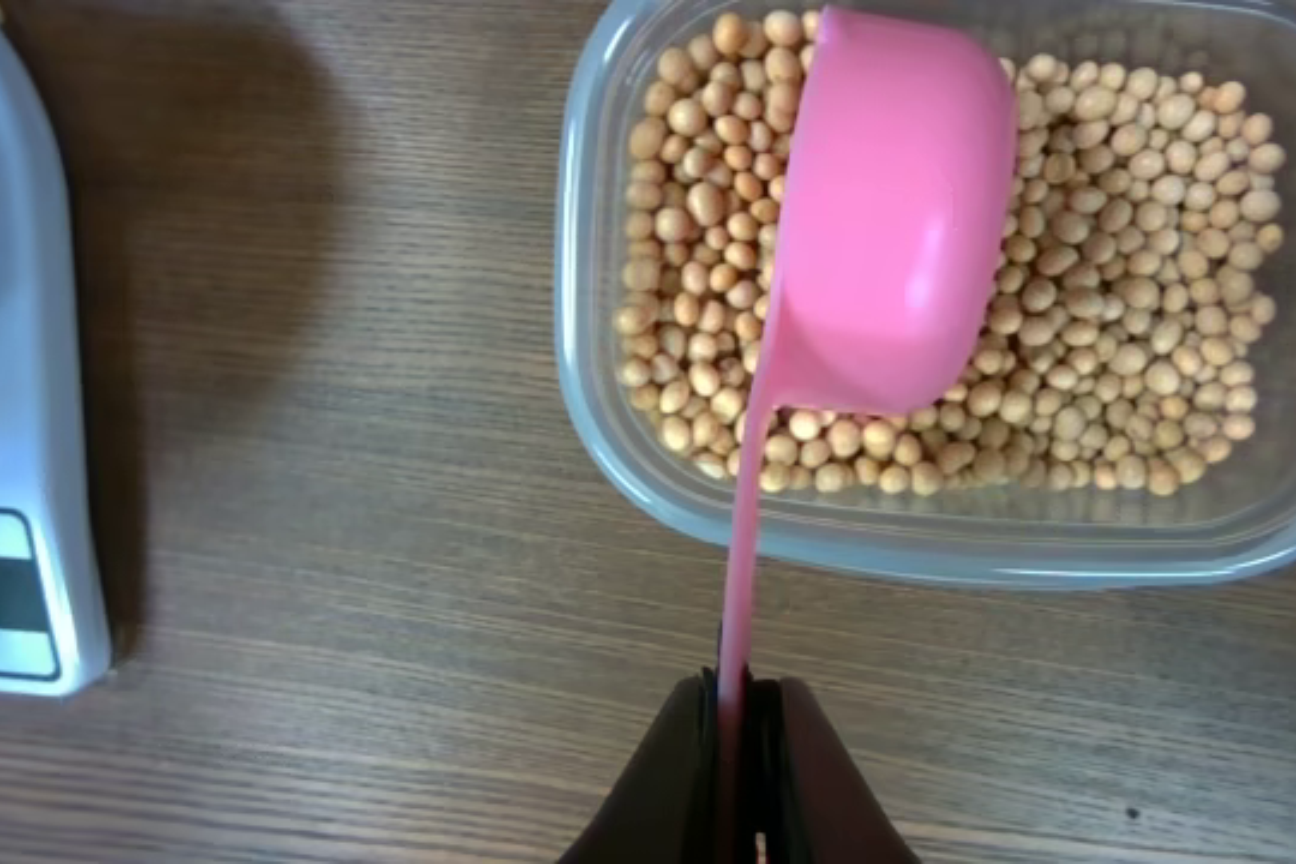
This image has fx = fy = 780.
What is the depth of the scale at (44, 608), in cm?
22.6
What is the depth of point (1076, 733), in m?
0.23
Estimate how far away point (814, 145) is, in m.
0.11
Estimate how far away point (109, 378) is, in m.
0.23
